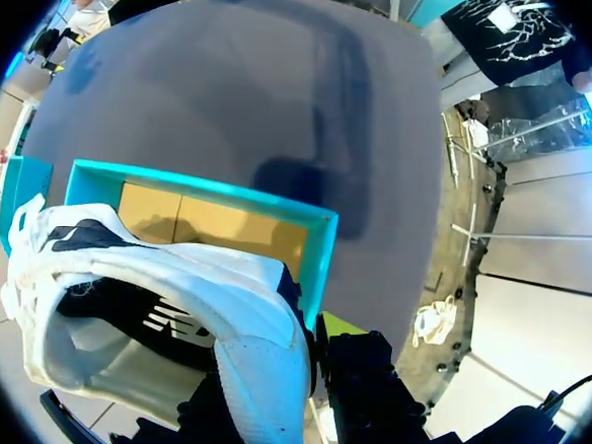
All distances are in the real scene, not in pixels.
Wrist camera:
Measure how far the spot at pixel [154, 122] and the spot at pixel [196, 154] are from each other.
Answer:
Roughly 0.14 m.
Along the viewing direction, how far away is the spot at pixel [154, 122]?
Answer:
Roughly 0.32 m.
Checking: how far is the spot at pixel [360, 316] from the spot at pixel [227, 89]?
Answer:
Roughly 0.47 m.
